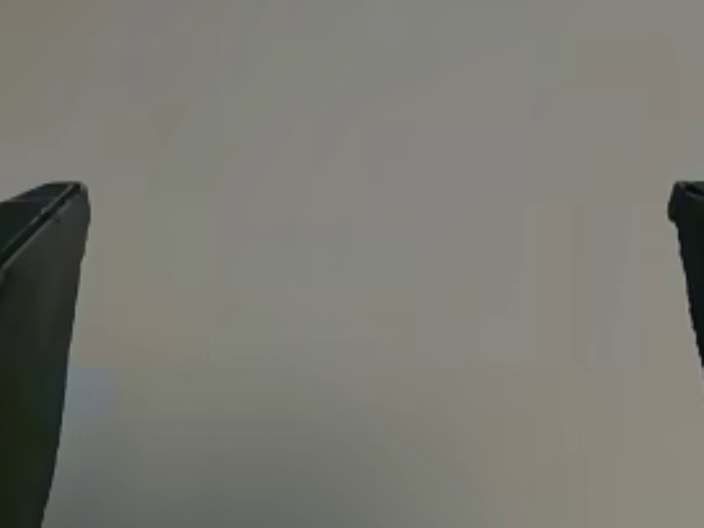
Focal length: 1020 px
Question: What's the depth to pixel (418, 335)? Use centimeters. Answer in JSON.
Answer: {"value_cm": 29}

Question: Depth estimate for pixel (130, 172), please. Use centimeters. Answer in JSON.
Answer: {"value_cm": 35}

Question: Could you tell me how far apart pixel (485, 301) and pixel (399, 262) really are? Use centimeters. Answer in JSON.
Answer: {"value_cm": 3}

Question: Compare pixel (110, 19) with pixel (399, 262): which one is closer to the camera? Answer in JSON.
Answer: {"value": "pixel (399, 262)"}

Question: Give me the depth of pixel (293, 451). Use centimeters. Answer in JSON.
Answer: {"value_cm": 27}

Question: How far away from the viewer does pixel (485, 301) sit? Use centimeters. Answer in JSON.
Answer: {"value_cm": 30}

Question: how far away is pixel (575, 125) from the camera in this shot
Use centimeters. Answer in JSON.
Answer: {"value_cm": 36}

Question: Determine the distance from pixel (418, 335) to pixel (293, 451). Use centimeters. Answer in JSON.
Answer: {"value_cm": 5}

